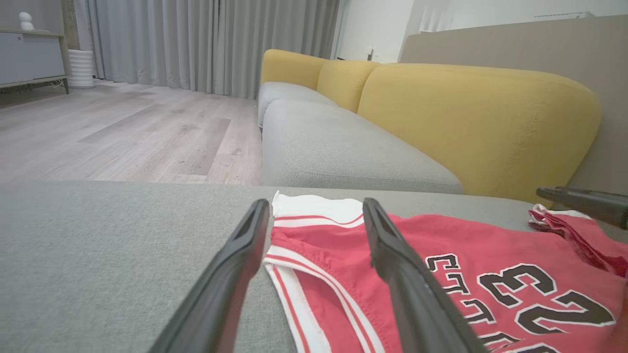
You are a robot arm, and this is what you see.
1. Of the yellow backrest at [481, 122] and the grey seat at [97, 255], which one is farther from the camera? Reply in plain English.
Ranking the grey seat at [97, 255] and the yellow backrest at [481, 122] by depth, the farther comes out as the yellow backrest.
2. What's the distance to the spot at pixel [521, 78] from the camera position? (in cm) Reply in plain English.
The camera sees the spot at pixel [521, 78] at a depth of 65.6 centimeters.
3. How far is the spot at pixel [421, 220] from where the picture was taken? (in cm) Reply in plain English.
The spot at pixel [421, 220] lies at roughly 30.9 centimeters from the camera.
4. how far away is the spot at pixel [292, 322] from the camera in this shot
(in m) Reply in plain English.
The spot at pixel [292, 322] sits 0.178 meters from the camera.
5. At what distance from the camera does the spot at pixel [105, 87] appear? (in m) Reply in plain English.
The spot at pixel [105, 87] sits 2.464 meters from the camera.
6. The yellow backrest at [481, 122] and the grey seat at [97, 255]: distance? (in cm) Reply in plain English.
The grey seat at [97, 255] lies at a distance from the yellow backrest at [481, 122] of about 91.8 centimeters.
